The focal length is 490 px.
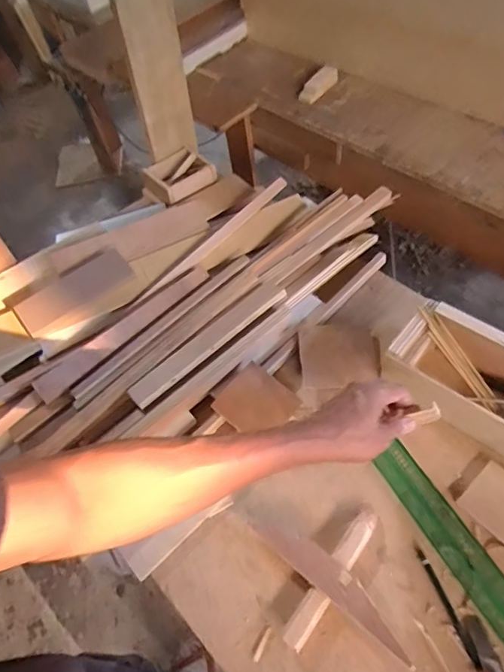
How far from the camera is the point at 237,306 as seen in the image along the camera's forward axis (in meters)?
0.700

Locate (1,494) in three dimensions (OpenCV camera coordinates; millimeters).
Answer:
(-147, 93, 293)

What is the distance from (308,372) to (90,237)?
412 millimetres

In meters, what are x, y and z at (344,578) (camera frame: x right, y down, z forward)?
(0.095, 0.250, 0.519)

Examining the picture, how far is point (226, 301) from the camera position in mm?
709

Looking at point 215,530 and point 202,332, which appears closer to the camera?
point 215,530

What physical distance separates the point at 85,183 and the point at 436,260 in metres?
1.266

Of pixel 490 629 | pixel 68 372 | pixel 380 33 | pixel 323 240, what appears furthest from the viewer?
pixel 380 33

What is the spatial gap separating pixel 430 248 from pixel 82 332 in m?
1.260

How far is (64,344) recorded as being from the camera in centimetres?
71.2

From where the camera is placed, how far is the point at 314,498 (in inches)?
22.90

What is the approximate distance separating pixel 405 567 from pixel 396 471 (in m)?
0.100

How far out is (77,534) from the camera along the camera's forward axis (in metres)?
0.363

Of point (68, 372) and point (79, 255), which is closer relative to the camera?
point (68, 372)

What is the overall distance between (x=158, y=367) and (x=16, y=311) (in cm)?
23.3

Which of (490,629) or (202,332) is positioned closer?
(490,629)

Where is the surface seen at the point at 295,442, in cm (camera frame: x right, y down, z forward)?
(4.1, 9.9, 46.6)

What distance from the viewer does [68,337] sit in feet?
2.343

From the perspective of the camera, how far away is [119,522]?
0.392m

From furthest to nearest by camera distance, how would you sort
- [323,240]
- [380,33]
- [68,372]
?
[380,33] → [323,240] → [68,372]

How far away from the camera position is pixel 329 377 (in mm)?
659

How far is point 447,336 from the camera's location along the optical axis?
609 mm

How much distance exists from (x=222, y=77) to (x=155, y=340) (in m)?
0.658
